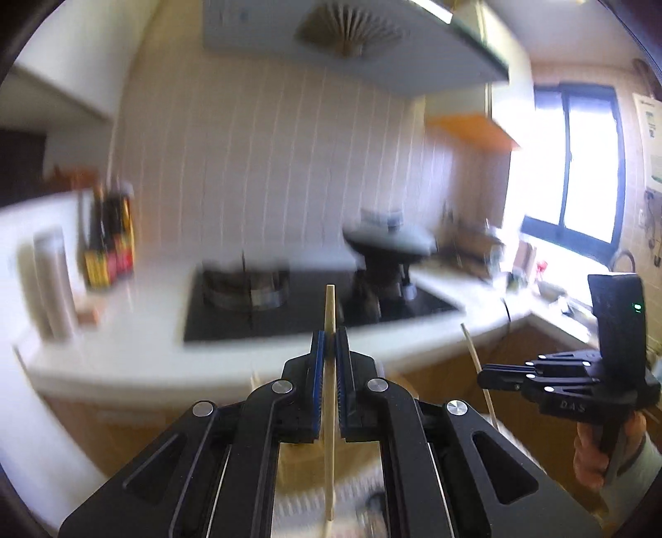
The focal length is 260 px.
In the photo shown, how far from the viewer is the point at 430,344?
491 mm

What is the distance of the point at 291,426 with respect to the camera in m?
0.07

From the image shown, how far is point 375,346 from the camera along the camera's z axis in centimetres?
46.4

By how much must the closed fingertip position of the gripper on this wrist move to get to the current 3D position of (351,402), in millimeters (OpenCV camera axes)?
(7, 6, -56)

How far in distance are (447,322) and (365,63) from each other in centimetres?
90.5

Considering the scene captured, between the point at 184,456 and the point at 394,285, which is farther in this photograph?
the point at 394,285

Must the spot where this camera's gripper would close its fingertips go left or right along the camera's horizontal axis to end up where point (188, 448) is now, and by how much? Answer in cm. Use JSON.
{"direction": "left", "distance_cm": 3.9}

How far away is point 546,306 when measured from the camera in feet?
2.69

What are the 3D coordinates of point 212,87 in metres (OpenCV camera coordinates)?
(-0.396, -0.626, 0.608)

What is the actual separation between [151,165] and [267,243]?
507 mm

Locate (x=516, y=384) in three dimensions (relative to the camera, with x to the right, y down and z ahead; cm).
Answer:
(14.8, 8.7, 14.9)

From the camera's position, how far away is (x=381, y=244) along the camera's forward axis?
65.7cm

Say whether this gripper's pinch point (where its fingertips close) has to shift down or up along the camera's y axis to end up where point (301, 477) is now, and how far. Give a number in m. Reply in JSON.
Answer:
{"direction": "down", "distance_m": 0.210}

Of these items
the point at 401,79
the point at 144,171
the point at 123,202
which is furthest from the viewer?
the point at 401,79

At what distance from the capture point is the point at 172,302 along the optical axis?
49.8 cm

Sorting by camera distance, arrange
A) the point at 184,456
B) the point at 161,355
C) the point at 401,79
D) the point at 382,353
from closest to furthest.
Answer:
the point at 184,456, the point at 161,355, the point at 382,353, the point at 401,79

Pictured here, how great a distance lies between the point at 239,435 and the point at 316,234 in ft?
3.02

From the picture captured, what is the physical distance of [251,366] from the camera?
14.22 inches

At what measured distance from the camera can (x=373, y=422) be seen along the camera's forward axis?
0.218 feet

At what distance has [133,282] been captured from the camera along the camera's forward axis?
0.55 metres

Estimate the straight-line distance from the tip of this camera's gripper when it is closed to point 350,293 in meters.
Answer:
0.57

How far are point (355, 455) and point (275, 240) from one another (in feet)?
2.51

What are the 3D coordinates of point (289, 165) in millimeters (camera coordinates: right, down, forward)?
(-144, -381, 826)

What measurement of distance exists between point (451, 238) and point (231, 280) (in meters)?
1.11

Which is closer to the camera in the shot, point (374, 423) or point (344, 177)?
point (374, 423)

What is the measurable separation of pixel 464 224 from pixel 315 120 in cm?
88.1

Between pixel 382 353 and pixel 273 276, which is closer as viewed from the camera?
pixel 382 353
